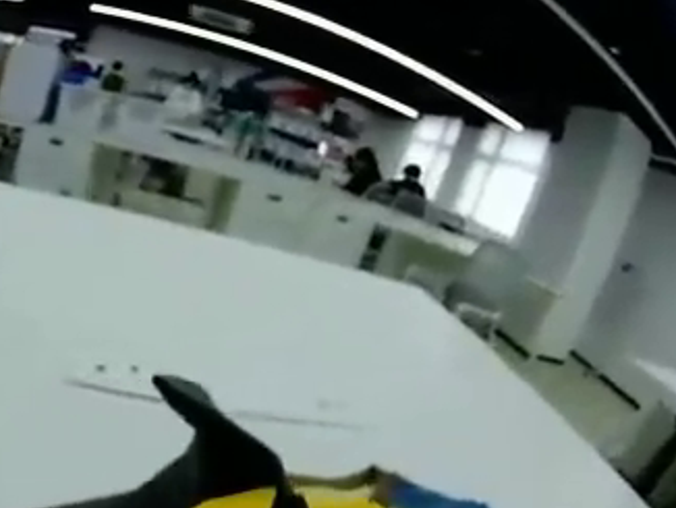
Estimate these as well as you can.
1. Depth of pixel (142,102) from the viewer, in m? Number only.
1.99
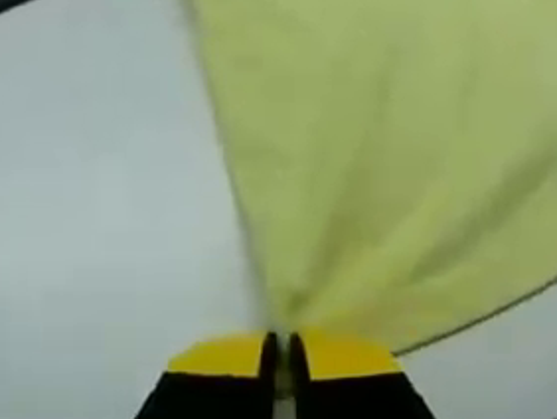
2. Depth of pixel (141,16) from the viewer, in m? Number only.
0.17
